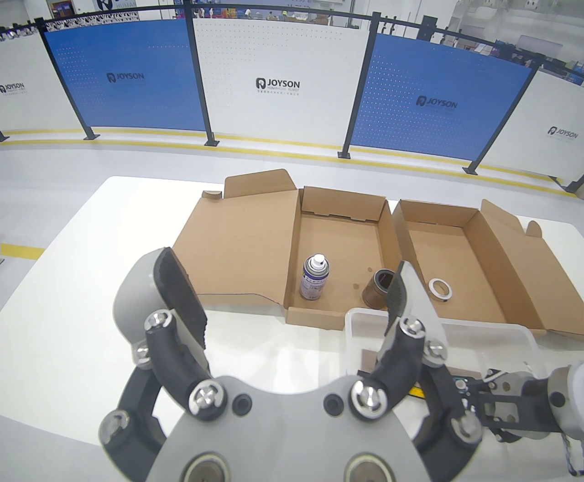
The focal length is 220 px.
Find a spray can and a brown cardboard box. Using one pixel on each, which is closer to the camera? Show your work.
Spray can: pixel (315, 271), depth: about 35.3 cm
Brown cardboard box: pixel (503, 275), depth: about 44.2 cm
Comparison: 35.3 < 44.2
Closer: spray can
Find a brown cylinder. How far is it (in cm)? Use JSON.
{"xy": [374, 293], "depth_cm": 39.2}
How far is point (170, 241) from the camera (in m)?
0.497
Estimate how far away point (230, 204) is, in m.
0.554
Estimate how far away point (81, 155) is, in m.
2.179
